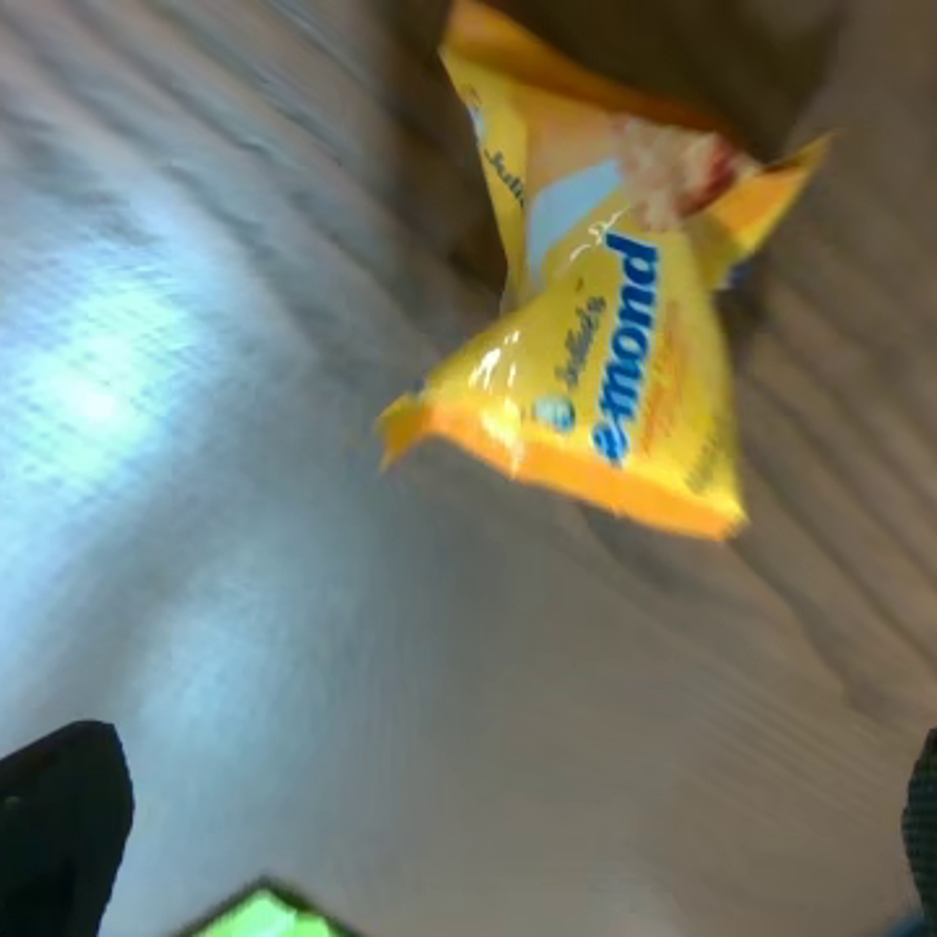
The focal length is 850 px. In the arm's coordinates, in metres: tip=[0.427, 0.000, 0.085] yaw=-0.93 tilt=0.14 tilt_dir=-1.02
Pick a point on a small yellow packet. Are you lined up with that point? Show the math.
Small yellow packet: at (584, 394)
Where the gripper would land: (447, 441)
Error right in the image: about 0.018 m
Error up in the image: about 0.025 m
Image right, in the arm's axes = (cos(yaw), sin(yaw)) = (cos(-0.93), sin(-0.93)) = (0.598, -0.802)
Image up, in the arm's axes = (-sin(yaw), cos(yaw)) = (0.802, 0.598)
Move = error right * image right + error up * image up = 0.018 * (0.598, -0.802) + 0.025 * (0.802, 0.598) = (0.031, 0.001) m
New position = tip + move = (0.427, 0.000) + (0.031, 0.001) = (0.458, 0.001) m
Distance to move = sqrt(0.031^2 + 0.001^2) = 0.031 m
Lined up (within 0.02 m)? 0.031 >= 0.02, so no
